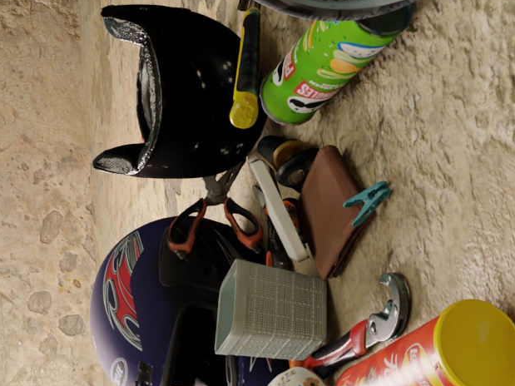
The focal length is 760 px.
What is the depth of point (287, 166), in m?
0.905
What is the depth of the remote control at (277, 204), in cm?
87.4
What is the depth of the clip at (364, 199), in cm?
74.8
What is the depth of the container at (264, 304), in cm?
87.8
